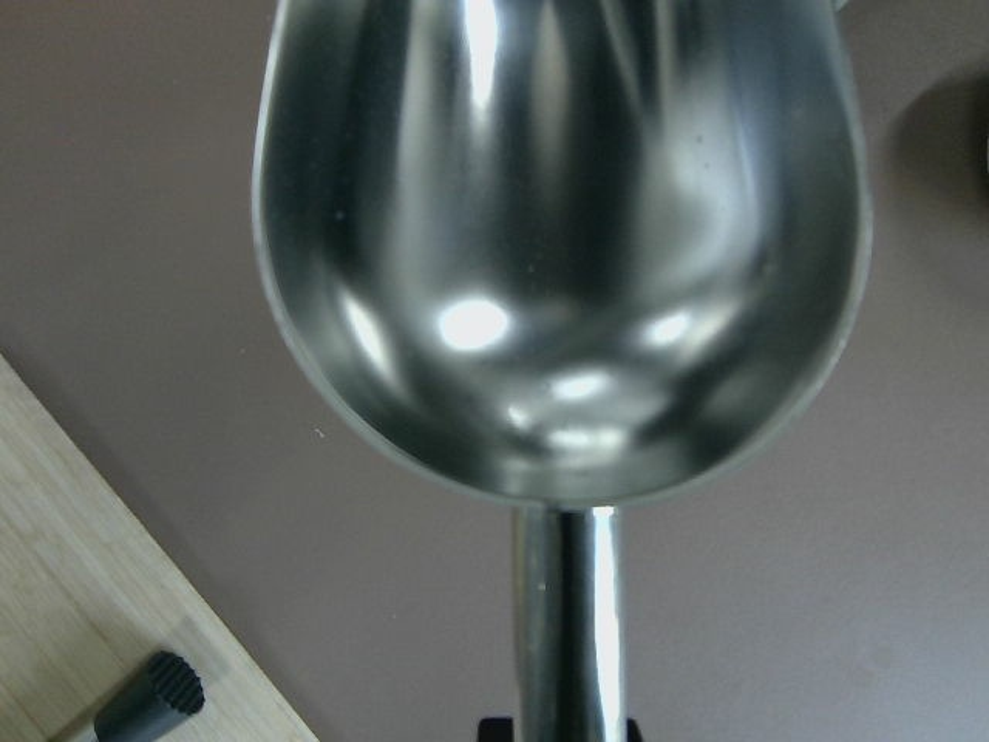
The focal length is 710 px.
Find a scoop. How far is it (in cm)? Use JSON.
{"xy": [561, 232], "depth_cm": 13.7}
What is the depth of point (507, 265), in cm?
13.7
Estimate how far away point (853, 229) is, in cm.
19.6
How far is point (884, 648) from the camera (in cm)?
36.7
